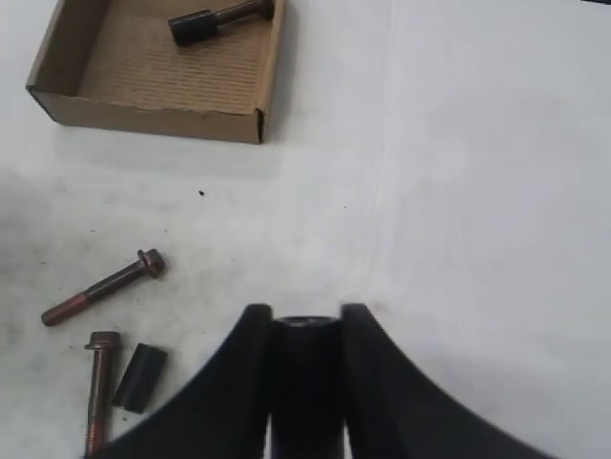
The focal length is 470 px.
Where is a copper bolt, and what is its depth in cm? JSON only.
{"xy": [149, 265], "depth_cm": 28.2}
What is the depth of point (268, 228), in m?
0.308
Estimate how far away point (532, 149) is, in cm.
33.8
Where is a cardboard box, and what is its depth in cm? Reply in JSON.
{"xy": [111, 71], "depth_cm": 35.4}
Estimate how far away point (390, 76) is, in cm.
36.2
